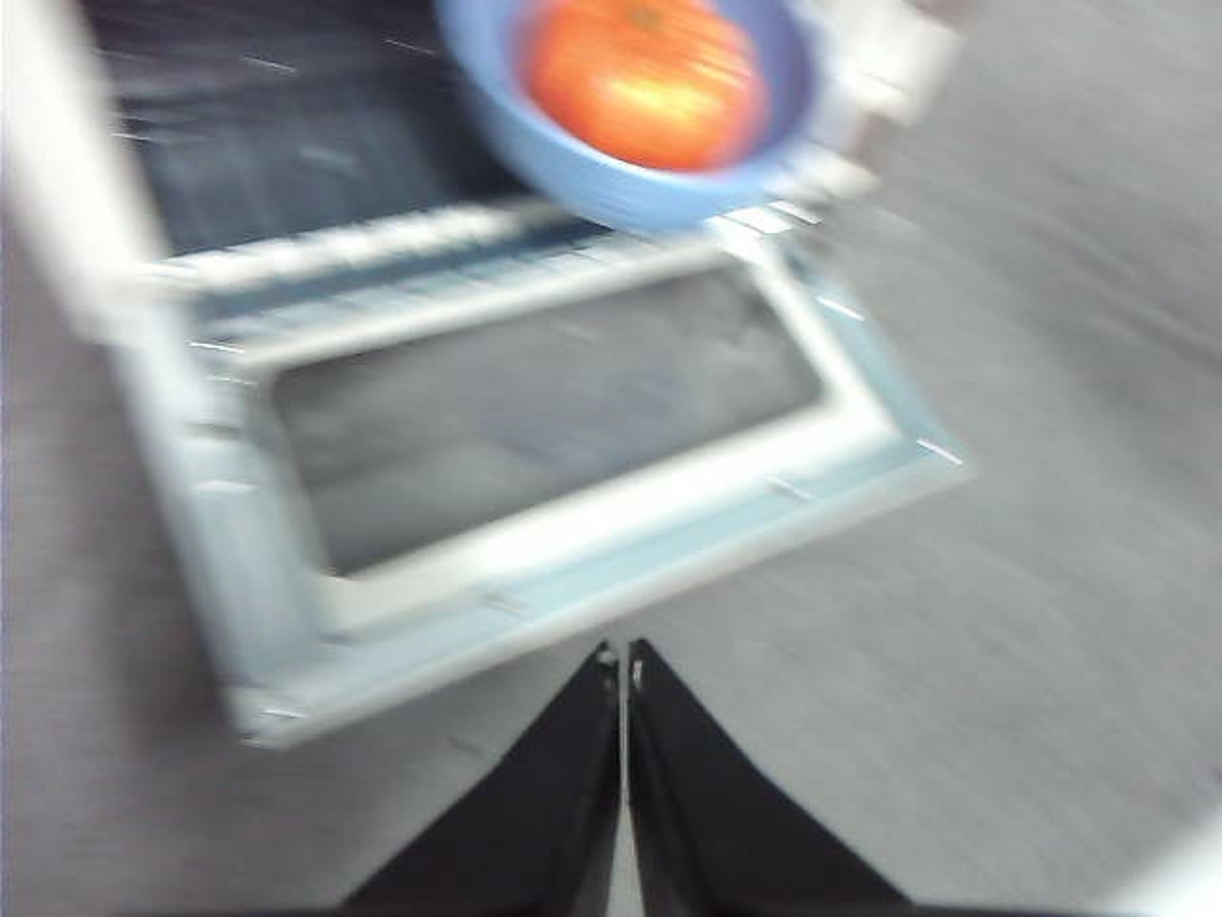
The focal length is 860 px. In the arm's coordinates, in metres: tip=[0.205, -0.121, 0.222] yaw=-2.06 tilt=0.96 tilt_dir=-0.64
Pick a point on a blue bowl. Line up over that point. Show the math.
Blue bowl: at (604, 190)
Spot straight below the gripper: (507, 880)
Offset right in the image ≈ 0.010 m
Offset up in the image ≈ 0.208 m
Image right, in the arm's axes = (cos(yaw), sin(yaw)) = (cos(-2.06), sin(-2.06)) = (-0.470, -0.883)
Image up, in the arm's axes = (-sin(yaw), cos(yaw)) = (0.883, -0.470)
Move = offset right · image right + offset up · image up = 0.010 · (-0.470, -0.883) + 0.208 · (0.883, -0.470) = (0.179, -0.107) m
Target = tip + move = (0.205, -0.121) + (0.179, -0.107) = (0.384, -0.228) m
Distance to move = √(0.179² + (-0.107)²) = 0.209 m
Lined up before the move (within 0.02 m)? 0.209 ≥ 0.02, so no
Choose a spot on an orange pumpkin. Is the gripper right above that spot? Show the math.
Orange pumpkin: at (655, 81)
Spot straight below the gripper: (507, 880)
Offset right in the image ≈ 0.027 m
Offset up in the image ≈ 0.256 m
Image right, in the arm's axes = (cos(yaw), sin(yaw)) = (cos(-2.06), sin(-2.06)) = (-0.470, -0.883)
Image up, in the arm's axes = (-sin(yaw), cos(yaw)) = (0.883, -0.470)
Move = offset right · image right + offset up · image up = 0.027 · (-0.470, -0.883) + 0.256 · (0.883, -0.470) = (0.213, -0.144) m
Target = tip + move = (0.205, -0.121) + (0.213, -0.144) = (0.418, -0.265) m
Distance to move = √(0.213² + (-0.144)²) = 0.257 m
Lined up (within 0.02 m)? 0.257 ≥ 0.02, so no
